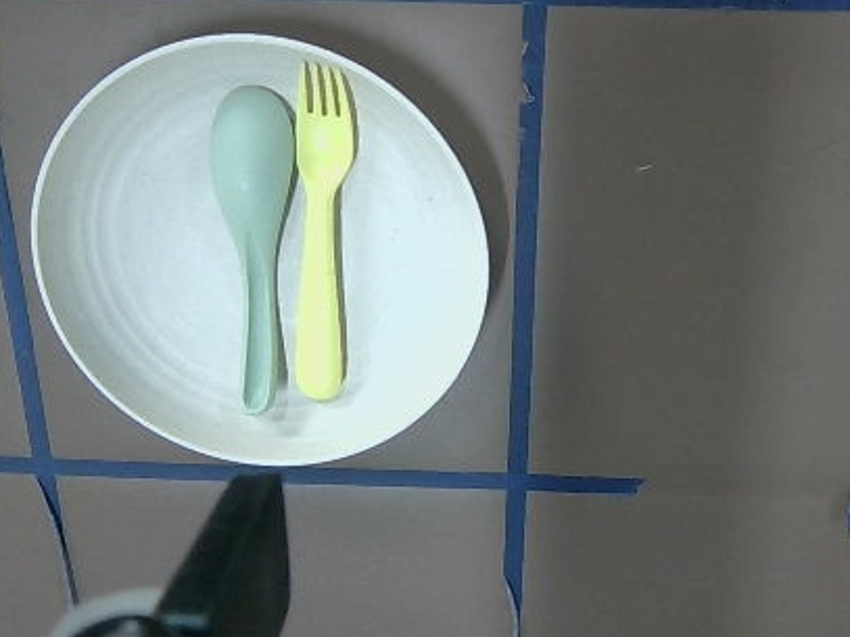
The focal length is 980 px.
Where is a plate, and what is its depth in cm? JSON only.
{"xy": [138, 274], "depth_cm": 44.3}
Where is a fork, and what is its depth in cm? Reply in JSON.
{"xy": [324, 132], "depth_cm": 40.9}
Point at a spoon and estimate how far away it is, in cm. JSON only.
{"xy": [249, 132], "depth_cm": 40.6}
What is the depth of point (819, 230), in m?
0.433
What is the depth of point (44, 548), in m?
0.507
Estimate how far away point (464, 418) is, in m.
0.473
